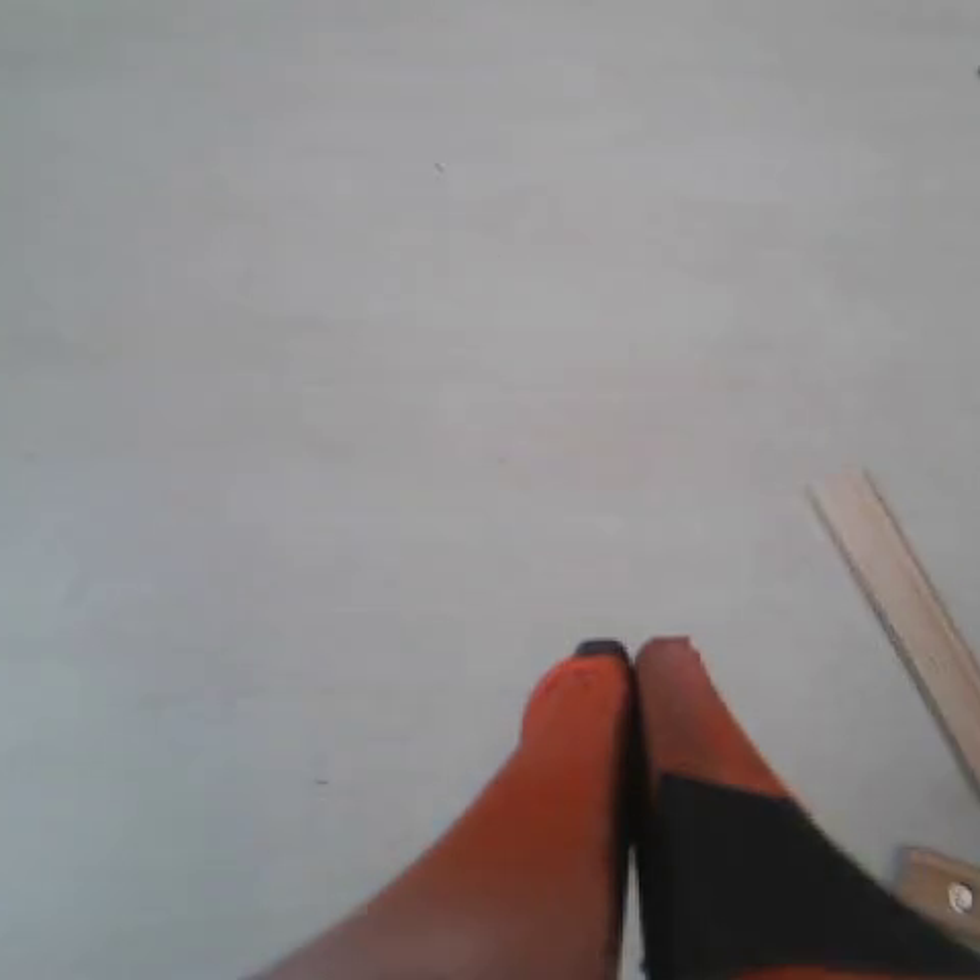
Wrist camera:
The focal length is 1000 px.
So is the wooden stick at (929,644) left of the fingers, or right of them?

right

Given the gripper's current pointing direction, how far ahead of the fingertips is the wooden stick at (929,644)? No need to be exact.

7 inches

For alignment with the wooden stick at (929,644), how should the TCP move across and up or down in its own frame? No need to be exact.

right: 4 inches, down: 4 inches

